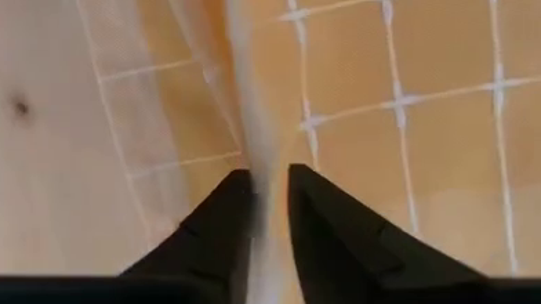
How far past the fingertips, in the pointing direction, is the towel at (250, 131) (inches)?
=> Roughly 1.7 in ahead of the tips.
